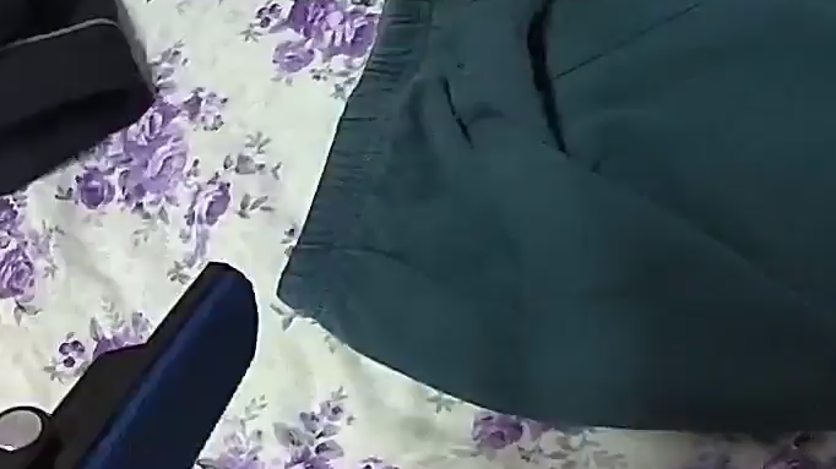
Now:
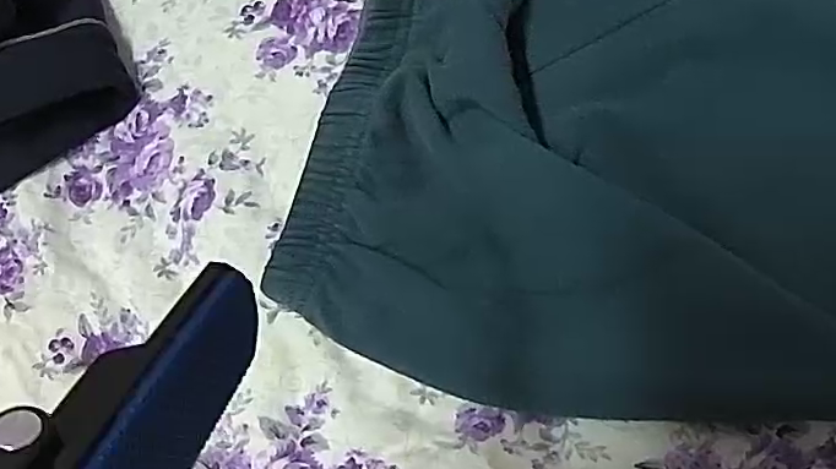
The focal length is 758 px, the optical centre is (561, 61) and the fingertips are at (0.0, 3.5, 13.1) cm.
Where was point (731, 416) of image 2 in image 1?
[745, 424]
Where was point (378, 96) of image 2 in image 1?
[397, 101]
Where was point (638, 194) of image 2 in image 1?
[655, 201]
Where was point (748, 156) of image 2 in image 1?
[766, 164]
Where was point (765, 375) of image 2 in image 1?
[773, 378]
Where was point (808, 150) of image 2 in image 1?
[825, 158]
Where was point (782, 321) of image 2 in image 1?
[800, 329]
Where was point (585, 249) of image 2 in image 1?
[601, 256]
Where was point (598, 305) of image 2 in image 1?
[613, 311]
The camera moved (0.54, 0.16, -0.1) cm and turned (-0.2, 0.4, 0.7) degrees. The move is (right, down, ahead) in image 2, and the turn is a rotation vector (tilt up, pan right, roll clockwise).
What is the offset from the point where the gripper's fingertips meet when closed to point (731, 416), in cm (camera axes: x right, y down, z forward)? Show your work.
Match in image 1: (745, 424)
Lens distortion: too large to triangulate
Estimated depth ≈ 20.9 cm
Right of the camera ≈ 5.2 cm
Down from the camera ≈ 10.9 cm
Offset = (right, down, depth) - fingertips = (5.2, 10.9, 20.9) - (0.0, 3.5, 13.1) = (5.2, 7.4, 7.8) cm
Between the fingers? no
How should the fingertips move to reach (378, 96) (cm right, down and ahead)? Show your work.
Match in image 1: (397, 101)
Lens distortion: too large to triangulate
Estimated depth ≈ 25.3 cm
Right of the camera ≈ -6.3 cm
Down from the camera ≈ 1.2 cm
Offset = (right, down, depth) - fingertips = (-6.3, 1.2, 25.3) - (0.0, 3.5, 13.1) = (-6.3, -2.3, 12.2) cm
Between the fingers? no
